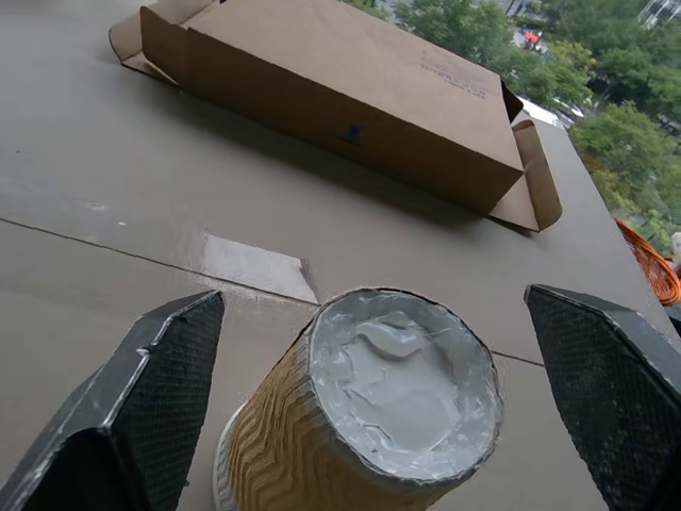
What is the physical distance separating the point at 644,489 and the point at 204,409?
7.9 centimetres

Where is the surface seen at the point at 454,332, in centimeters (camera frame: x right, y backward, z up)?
(3.1, -11.0, -2.0)

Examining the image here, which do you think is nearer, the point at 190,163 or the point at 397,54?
the point at 190,163

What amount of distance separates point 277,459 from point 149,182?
0.17 meters

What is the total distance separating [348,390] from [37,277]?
14.4cm

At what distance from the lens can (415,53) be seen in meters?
0.36

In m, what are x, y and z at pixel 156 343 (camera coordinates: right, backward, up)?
(-0.029, -0.069, -0.014)

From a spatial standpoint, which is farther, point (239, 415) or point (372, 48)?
point (372, 48)

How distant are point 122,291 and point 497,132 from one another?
267mm

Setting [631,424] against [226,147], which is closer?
[631,424]

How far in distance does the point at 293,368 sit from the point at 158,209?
14.4cm

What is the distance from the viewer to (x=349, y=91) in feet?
0.88

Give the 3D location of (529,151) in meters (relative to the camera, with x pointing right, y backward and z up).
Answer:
(0.175, -0.375, 0.094)

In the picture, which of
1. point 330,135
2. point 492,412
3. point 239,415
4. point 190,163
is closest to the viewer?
point 492,412

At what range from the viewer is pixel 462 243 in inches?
10.87

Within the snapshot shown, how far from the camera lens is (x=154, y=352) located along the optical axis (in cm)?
6.7

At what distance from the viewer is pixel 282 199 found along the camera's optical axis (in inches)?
9.61

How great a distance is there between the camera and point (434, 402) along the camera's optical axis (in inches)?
3.78

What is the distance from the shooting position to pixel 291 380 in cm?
9.9

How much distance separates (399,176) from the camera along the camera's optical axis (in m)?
0.30

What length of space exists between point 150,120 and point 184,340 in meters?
0.22

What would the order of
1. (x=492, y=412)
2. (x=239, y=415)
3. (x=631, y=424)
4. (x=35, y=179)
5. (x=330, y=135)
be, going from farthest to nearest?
(x=330, y=135) → (x=35, y=179) → (x=239, y=415) → (x=492, y=412) → (x=631, y=424)

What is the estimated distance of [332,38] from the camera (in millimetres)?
318
